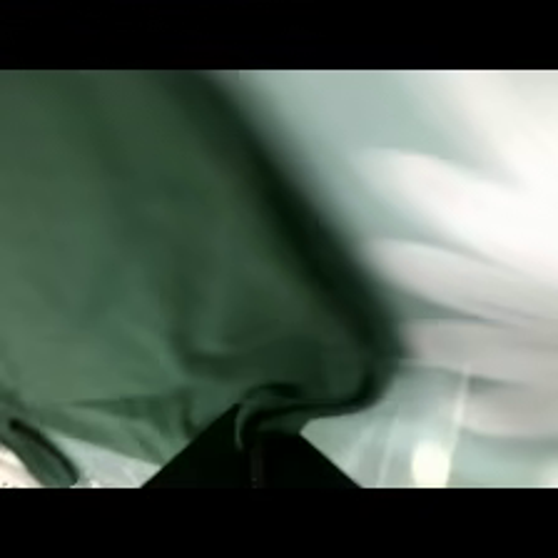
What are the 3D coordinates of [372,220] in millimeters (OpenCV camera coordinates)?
(30, -21, 131)

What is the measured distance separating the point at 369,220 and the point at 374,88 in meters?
0.03

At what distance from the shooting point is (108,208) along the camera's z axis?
171 mm

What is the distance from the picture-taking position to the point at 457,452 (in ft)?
0.55

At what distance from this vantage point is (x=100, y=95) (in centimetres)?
14.6

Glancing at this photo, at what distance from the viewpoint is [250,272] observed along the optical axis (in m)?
0.16

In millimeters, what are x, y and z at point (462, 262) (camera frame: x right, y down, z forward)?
(48, -10, 124)

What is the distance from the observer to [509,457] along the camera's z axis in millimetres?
155

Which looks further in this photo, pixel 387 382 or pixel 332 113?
pixel 387 382

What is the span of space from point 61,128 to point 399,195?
9.5cm

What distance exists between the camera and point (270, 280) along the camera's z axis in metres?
0.16

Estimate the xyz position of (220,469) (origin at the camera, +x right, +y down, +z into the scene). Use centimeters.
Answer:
(-0.5, 3.9, 14.0)

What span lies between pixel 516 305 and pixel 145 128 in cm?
9.8

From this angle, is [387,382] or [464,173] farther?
[387,382]

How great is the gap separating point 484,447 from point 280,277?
0.07m

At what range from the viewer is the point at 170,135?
145 mm

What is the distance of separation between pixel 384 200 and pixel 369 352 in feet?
0.17

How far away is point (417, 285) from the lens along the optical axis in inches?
5.34

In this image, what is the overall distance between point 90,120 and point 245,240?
0.05 meters

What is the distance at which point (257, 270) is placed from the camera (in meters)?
0.16
